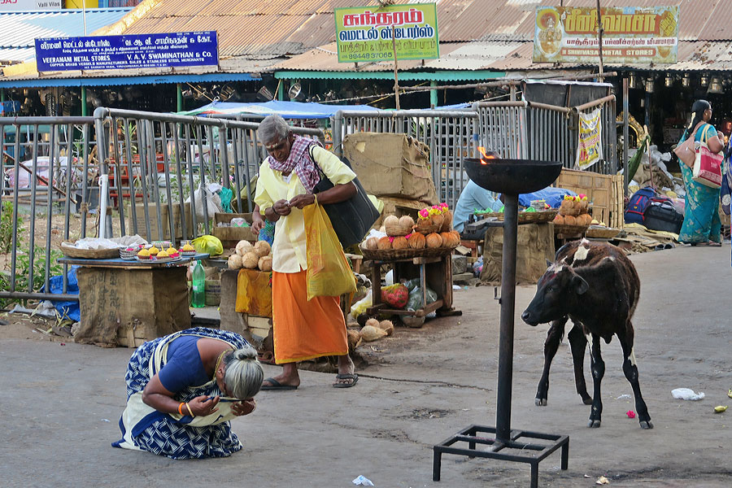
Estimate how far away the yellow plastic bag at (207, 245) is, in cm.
867.2
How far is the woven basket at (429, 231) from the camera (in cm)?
876.6
